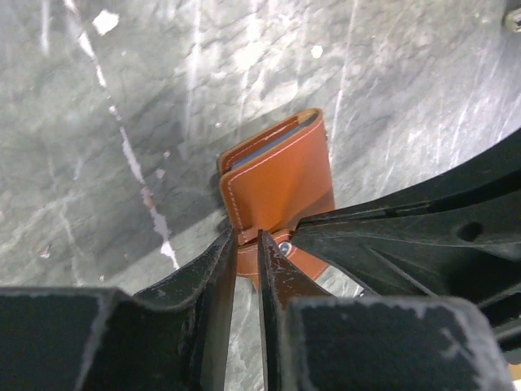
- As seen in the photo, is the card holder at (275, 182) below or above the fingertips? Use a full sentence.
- In the photo, the card holder at (275, 182) is above the fingertips.
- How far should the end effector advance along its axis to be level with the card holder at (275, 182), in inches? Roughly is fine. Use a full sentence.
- Along the gripper's pointing direction, the card holder at (275, 182) lies ahead of the fingertips by 1 inch.
